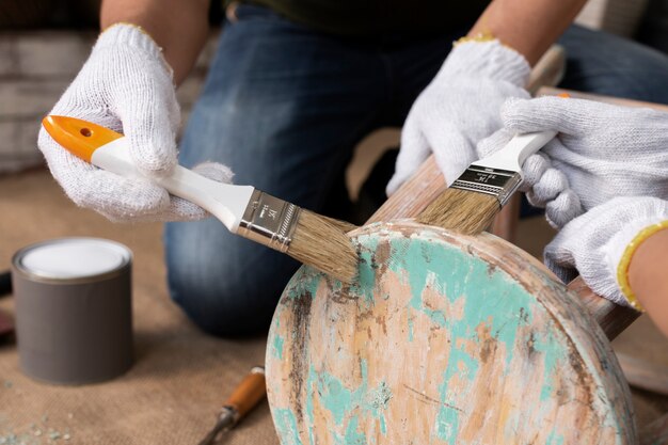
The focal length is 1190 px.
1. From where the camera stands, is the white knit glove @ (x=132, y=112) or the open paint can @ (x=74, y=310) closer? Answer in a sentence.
The nearer one is the white knit glove.
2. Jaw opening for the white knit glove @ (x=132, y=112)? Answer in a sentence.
I'd say 9.4 centimeters.
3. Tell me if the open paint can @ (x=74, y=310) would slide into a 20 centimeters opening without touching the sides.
yes
